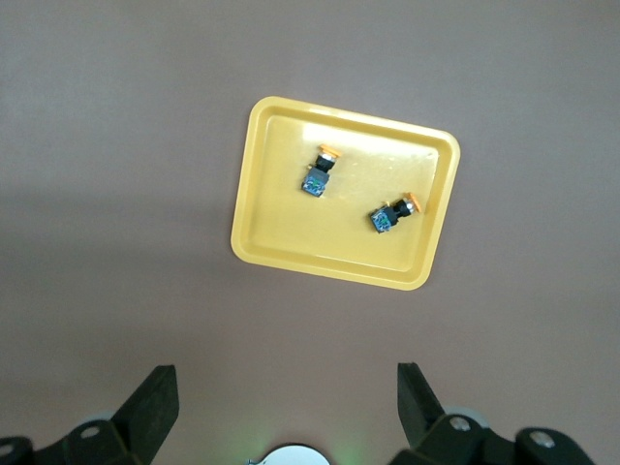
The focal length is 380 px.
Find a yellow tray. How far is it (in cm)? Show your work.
Position in the image: (287, 228)
Edge pixels: (240, 175), (443, 215)
Span in pixels = √((443 - 240)² + (215 - 175)²) = 207 px
True span ≈ 33.9 cm
Distance from the camera = focal length × true span / span in pixels = 380 × 33.9 / 207 = 62.2 cm
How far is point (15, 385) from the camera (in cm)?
69.1
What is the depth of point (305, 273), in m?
0.651
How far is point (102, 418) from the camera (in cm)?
70.7
